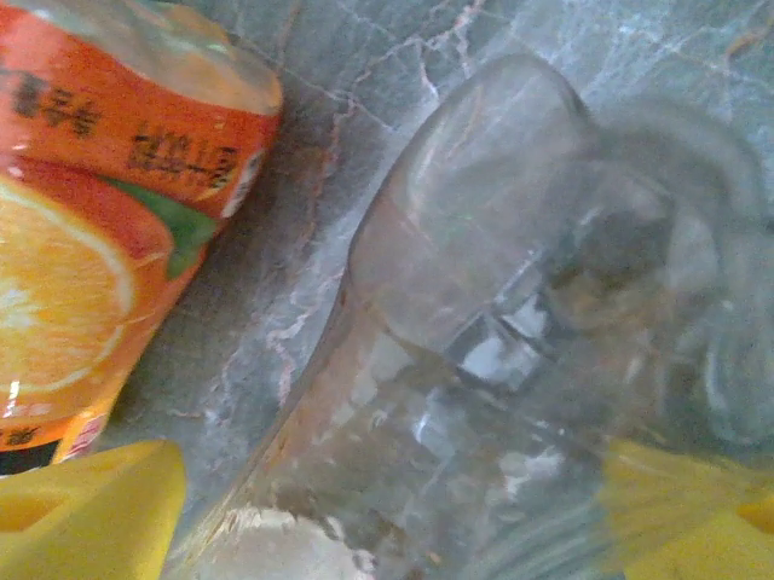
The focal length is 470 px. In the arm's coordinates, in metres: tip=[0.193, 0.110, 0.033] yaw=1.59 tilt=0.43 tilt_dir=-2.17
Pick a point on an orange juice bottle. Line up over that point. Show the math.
Orange juice bottle: pixel (138, 121)
Where the gripper would land: (425, 415)
Gap right in the image: about -0.029 m
Gap up in the image: about 0.063 m
Image right, in the arm's axes = (cos(yaw), sin(yaw)) = (cos(1.59), sin(1.59)) = (-0.019, 1.000)
Image up, in the arm's axes = (-sin(yaw), cos(yaw)) = (-1.000, -0.019)
Move = gap right * image right + gap up * image up = -0.029 * (-0.019, 1.000) + 0.063 * (-1.000, -0.019) = (-0.062, -0.030) m
Goal = tip + move = (0.193, 0.110) + (-0.062, -0.030) = (0.131, 0.080) m
Length of the move = sqrt((-0.062)^2 + (-0.030)^2) = 0.069 m
Lined up before moving (within 0.02 m)? 0.069 >= 0.02, so no
